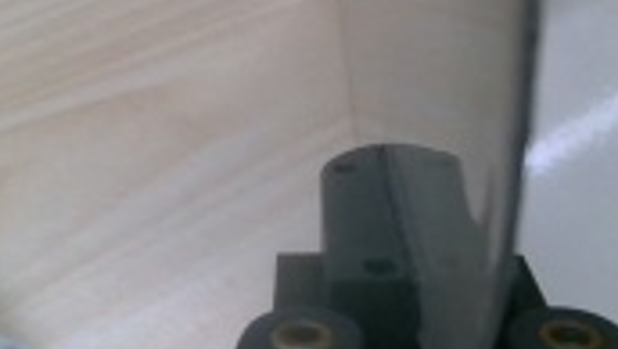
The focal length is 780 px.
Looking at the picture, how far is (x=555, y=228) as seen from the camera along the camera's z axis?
0.629ft

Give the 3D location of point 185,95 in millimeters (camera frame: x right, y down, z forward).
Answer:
(-33, -21, 207)

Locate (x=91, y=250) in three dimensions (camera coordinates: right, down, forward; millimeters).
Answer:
(-53, 18, 191)

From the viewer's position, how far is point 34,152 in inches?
7.93

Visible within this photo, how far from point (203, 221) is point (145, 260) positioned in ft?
0.055

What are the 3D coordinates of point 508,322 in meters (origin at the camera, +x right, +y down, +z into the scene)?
(0.020, 0.015, 0.078)

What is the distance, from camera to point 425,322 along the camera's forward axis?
0.085 meters

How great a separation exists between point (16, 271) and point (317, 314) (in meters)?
0.132

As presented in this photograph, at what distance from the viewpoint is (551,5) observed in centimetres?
21.7

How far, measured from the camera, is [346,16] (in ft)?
0.708

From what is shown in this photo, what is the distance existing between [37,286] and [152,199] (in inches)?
1.34

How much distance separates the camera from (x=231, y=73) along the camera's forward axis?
0.689ft

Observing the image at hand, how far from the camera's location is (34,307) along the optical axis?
0.185 m

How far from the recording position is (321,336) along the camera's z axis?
0.246ft

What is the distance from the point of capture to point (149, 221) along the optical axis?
0.636 ft

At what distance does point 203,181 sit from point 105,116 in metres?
0.032

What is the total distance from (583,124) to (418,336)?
13.5 cm
